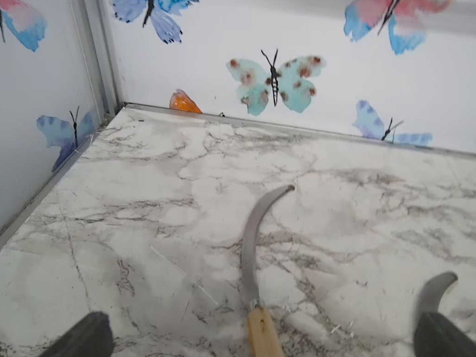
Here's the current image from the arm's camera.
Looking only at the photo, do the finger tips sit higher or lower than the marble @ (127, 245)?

Lower.

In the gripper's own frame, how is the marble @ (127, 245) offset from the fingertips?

129 millimetres left; 132 millimetres down; 175 millimetres forward.

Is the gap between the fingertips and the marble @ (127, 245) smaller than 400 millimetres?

Yep.

